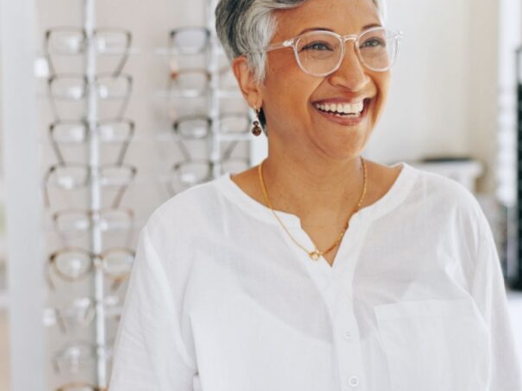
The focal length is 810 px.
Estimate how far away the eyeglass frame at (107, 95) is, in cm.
181.1
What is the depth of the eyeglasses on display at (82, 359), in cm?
181.6
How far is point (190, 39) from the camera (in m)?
1.834
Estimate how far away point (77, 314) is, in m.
1.811
